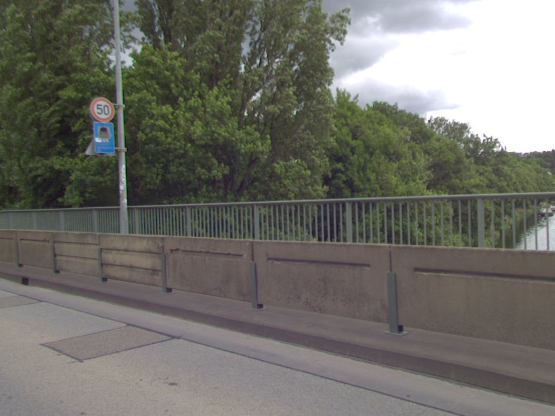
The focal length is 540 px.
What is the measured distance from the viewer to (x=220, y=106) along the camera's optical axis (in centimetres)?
2559

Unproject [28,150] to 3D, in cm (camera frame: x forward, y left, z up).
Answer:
(2807, 1194, 273)

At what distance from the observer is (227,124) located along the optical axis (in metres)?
25.9

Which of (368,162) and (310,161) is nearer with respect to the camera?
(310,161)

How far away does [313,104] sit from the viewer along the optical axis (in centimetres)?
3056

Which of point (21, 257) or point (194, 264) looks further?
point (21, 257)

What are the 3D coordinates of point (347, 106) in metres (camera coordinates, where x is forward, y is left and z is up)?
(58.17, -7.72, 10.76)

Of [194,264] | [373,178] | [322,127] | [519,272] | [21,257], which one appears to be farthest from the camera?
[373,178]

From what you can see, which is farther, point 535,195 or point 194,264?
point 194,264

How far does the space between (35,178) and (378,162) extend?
101 feet

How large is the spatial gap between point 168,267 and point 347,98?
52893 mm

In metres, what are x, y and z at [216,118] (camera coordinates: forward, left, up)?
(25.53, 2.74, 4.06)

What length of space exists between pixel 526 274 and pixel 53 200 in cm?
2811

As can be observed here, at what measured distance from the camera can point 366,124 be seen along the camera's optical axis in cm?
5409

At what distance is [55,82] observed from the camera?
28.2 metres

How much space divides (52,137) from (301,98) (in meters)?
13.4

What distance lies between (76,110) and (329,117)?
12977mm

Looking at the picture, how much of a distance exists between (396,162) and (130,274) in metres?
45.8

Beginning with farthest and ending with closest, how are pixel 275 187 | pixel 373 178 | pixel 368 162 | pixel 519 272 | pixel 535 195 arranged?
pixel 368 162, pixel 373 178, pixel 275 187, pixel 535 195, pixel 519 272

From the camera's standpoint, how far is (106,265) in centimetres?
959

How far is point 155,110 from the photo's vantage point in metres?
25.2

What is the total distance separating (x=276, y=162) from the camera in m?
32.6

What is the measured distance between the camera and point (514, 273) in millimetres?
4077
